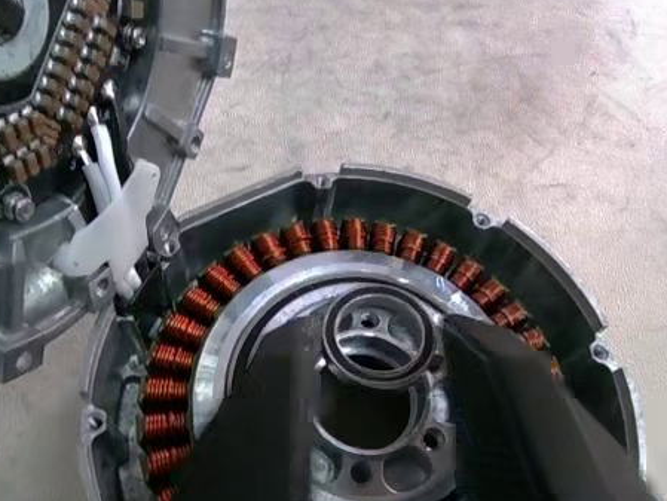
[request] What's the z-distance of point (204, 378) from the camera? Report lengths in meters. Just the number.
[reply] 0.108
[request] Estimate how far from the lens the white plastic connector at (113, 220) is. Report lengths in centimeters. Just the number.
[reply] 9.3
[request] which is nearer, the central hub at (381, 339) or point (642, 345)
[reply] central hub at (381, 339)
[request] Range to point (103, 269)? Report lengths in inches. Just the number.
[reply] 3.6
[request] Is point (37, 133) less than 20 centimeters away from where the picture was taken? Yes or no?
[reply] Yes
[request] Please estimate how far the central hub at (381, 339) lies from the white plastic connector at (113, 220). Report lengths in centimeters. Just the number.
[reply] 5.5
